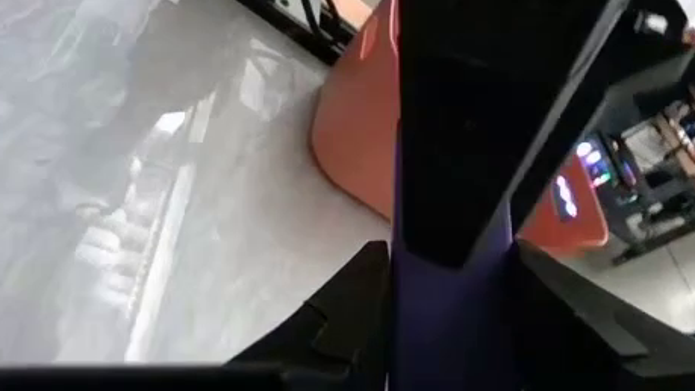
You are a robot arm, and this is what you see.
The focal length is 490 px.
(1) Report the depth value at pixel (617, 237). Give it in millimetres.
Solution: Its depth is about 3312 mm.
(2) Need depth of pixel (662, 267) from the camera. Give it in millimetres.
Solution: I'd say 3779 mm.
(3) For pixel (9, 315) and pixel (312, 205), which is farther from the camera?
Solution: Pixel (312, 205).
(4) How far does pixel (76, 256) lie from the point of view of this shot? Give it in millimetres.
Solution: Somewhere near 248 mm.
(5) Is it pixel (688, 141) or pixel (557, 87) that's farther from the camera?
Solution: The farther one is pixel (688, 141).
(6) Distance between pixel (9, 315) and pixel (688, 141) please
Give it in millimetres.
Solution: Looks like 3645 mm.
